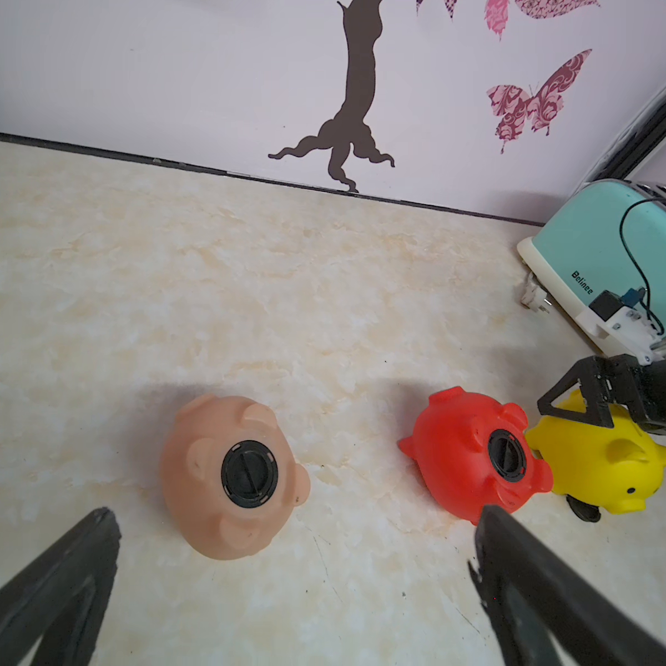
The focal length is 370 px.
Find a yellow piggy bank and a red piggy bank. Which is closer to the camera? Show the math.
Yellow piggy bank: pixel (608, 465), depth ~ 37.6 cm
Red piggy bank: pixel (479, 465), depth ~ 33.0 cm
Compare the depths: 33.0 < 37.6
Answer: red piggy bank
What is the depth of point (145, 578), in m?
0.299
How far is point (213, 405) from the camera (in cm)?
29.5
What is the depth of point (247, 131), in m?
0.644
